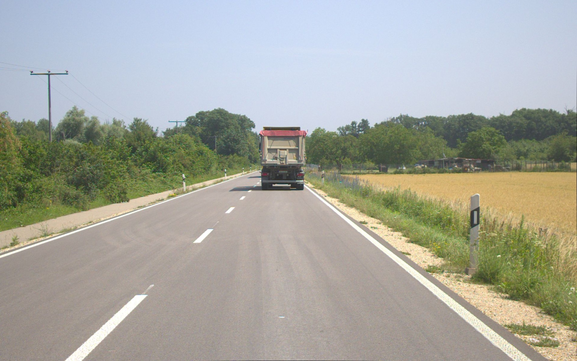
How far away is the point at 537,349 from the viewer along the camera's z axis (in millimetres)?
8803

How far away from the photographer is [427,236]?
67.4 ft

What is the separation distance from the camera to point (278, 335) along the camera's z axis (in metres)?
9.21

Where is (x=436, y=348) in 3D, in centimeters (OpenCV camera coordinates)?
(125, 141, 857)

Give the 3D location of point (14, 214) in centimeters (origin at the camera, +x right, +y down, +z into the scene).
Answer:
(-927, 127, 3509)

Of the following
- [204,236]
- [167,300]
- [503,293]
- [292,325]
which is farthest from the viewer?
[204,236]

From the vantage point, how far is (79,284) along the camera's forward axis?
1349 cm

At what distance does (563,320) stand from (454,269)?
420 centimetres

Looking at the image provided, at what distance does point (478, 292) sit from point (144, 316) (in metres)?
4.55

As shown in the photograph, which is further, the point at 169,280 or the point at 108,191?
the point at 108,191

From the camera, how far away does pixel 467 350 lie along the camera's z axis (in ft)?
27.9

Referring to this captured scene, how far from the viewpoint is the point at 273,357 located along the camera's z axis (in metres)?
8.18

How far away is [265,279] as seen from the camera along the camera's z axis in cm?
1351

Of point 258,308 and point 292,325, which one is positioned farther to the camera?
point 258,308

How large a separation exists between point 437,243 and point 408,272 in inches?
221

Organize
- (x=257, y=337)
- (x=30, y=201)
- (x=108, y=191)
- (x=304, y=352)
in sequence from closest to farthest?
(x=304, y=352), (x=257, y=337), (x=30, y=201), (x=108, y=191)

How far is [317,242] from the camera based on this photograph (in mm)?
19866

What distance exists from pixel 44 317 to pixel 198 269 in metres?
4.58

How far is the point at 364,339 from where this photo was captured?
8989mm

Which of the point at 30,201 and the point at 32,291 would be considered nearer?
the point at 32,291

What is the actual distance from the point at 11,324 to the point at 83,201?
113 ft

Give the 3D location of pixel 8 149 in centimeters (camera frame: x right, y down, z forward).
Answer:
(-929, -90, 3444)

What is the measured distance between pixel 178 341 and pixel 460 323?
2778mm
